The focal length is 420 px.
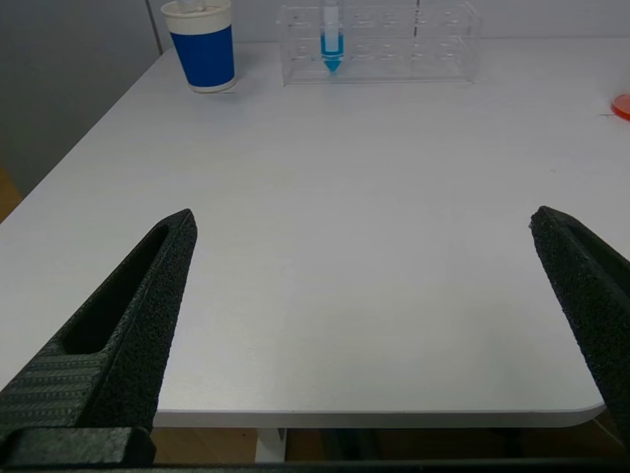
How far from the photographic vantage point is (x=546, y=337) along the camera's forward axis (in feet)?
0.788

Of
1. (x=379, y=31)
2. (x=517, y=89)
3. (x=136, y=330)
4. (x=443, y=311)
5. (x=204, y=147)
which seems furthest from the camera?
(x=379, y=31)

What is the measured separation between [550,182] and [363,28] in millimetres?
352

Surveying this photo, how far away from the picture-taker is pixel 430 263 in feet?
0.952

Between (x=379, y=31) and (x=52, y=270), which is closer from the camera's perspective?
(x=52, y=270)

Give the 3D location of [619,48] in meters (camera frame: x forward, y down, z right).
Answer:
(0.572, -0.267, 0.433)

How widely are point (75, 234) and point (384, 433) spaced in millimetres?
273

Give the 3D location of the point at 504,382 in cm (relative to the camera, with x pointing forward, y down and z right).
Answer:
(22.2, 7.8, 10.2)

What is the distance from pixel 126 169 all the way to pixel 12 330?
178mm

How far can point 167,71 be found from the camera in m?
0.583

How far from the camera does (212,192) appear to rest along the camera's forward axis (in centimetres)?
37.0

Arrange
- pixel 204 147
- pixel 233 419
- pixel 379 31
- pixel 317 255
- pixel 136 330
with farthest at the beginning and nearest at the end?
pixel 379 31 → pixel 204 147 → pixel 317 255 → pixel 233 419 → pixel 136 330

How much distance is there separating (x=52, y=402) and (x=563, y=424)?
23.2 cm

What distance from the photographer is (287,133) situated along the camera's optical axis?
1.436 ft

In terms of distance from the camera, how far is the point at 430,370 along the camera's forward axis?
0.231 m

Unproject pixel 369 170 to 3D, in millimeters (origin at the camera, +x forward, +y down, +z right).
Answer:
(379, -59, 50)

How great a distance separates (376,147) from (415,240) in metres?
0.134

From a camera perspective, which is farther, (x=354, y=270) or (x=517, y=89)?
(x=517, y=89)

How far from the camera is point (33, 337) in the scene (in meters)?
0.269

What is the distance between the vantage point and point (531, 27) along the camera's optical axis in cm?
62.7

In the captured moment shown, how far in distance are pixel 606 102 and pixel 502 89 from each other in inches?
4.38

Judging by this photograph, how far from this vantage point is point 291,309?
10.65 inches

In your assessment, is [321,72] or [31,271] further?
[321,72]
